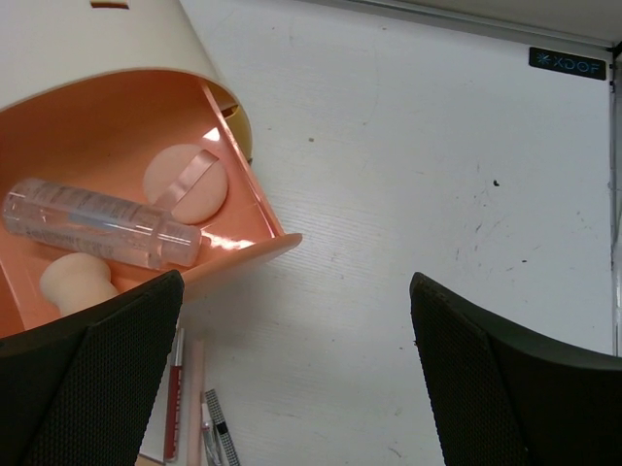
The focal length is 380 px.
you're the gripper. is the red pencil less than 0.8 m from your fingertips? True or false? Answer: True.
